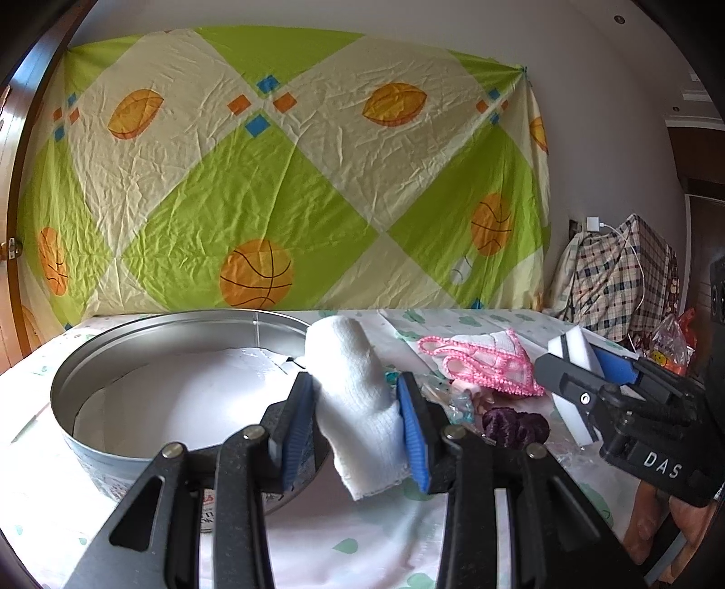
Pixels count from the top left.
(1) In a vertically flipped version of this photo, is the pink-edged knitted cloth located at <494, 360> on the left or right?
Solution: right
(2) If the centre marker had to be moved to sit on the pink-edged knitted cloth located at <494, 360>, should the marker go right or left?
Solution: right
